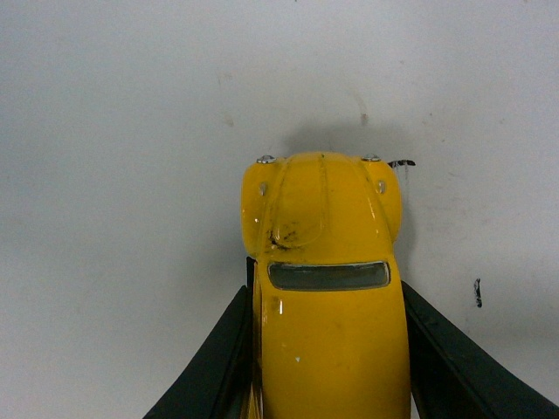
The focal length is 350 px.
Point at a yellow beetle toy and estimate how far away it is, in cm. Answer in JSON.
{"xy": [325, 289], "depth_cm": 8.0}
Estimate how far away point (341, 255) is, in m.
0.085
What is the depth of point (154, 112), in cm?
12.5
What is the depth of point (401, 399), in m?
0.075
